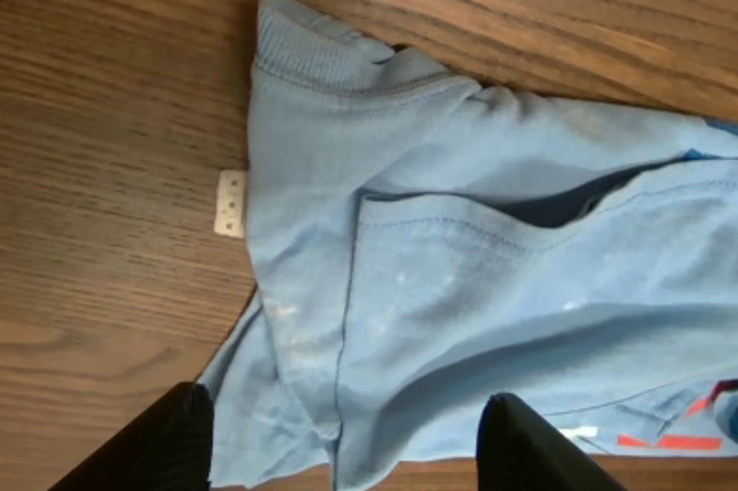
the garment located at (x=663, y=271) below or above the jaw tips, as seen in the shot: above
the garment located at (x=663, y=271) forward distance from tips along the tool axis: 0.125 meters
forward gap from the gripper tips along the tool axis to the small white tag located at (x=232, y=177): 0.122 meters
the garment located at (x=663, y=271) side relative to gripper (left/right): right
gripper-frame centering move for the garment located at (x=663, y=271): right 0.120 meters / down 0.054 meters
